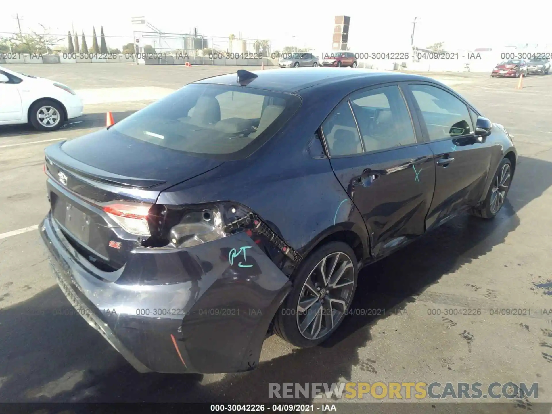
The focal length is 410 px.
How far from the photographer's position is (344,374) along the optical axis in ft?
8.50

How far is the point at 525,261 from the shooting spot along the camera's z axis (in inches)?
162

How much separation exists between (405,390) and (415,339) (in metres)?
0.50

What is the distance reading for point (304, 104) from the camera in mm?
2668

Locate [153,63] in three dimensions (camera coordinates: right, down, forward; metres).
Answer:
(-12.90, -15.15, 42.84)

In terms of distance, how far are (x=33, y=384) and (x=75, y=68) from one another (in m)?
32.8

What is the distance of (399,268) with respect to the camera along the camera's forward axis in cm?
387

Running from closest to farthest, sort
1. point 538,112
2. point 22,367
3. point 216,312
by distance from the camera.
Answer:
point 216,312, point 22,367, point 538,112

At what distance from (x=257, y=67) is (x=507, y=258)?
4405 cm

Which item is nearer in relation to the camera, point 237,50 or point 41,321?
point 41,321

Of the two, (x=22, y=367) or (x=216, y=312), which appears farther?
(x=22, y=367)

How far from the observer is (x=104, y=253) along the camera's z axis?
2.20 meters

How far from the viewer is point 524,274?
12.6ft

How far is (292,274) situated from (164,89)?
56.9 ft

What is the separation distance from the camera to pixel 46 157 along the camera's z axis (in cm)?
269

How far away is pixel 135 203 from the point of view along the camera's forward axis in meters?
1.98

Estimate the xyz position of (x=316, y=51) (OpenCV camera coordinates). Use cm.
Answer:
(574, -2212, 5759)

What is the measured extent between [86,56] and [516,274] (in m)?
47.6

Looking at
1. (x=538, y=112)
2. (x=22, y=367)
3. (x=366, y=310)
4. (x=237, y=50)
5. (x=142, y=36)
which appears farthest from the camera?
(x=237, y=50)

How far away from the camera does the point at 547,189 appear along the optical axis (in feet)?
20.3

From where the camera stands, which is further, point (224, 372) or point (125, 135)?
point (125, 135)

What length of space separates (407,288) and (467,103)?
6.79ft

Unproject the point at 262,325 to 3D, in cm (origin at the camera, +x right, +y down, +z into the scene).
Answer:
(-7, 66, 224)
